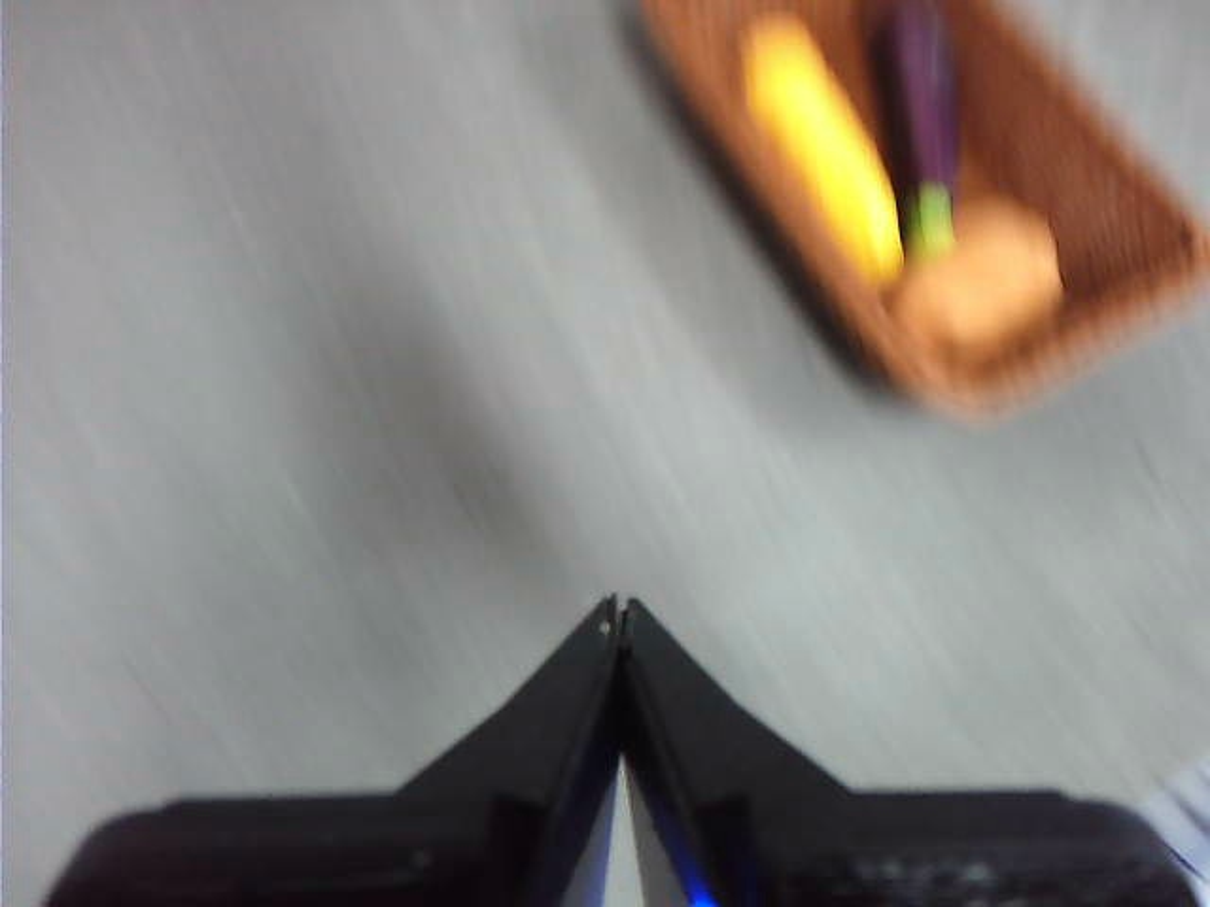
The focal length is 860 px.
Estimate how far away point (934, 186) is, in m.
0.455
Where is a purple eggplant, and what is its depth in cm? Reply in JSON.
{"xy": [921, 104], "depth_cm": 46.4}
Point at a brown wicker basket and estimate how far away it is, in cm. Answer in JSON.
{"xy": [1105, 210], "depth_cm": 43.4}
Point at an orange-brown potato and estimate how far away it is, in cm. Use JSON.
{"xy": [984, 284], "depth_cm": 43.3}
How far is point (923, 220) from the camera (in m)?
0.449
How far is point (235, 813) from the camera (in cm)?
5.6
